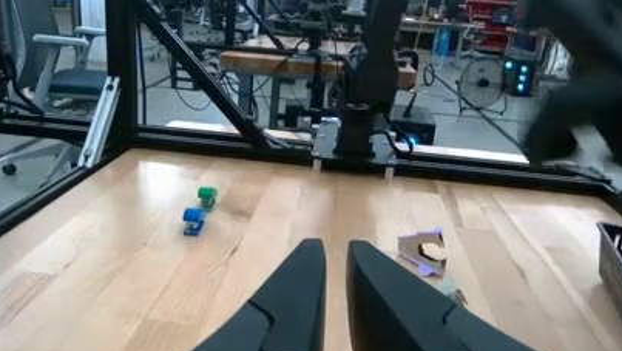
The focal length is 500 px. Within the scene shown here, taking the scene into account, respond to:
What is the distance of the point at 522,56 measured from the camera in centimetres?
432.8

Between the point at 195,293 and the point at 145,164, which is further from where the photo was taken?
the point at 145,164

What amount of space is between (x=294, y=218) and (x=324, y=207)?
0.053 m

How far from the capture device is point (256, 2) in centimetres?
242.9

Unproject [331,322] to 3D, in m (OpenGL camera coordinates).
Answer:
(0.016, -0.117, -0.399)

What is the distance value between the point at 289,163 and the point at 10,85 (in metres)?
0.478

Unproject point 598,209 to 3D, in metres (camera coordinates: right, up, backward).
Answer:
(0.391, -0.046, -0.694)

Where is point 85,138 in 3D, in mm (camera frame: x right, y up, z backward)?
(-321, 53, -698)

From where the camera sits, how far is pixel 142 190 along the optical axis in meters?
0.619

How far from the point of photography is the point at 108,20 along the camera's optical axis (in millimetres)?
715

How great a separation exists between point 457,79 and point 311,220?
13.508ft

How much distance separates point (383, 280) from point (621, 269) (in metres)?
0.441

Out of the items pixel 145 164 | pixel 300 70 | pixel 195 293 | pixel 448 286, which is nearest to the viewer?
pixel 195 293

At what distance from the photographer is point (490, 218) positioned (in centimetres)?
63.1

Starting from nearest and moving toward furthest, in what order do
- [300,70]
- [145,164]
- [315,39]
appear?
1. [145,164]
2. [300,70]
3. [315,39]

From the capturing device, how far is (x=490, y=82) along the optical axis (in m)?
4.404

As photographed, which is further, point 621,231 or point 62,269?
point 621,231

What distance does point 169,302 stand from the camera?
40.3 centimetres

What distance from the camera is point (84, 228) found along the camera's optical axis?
0.512 m

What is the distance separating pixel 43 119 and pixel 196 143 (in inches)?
10.29

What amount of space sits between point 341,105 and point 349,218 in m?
0.216

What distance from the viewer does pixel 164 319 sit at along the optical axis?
0.383 m

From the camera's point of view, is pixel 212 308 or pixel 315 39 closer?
pixel 212 308
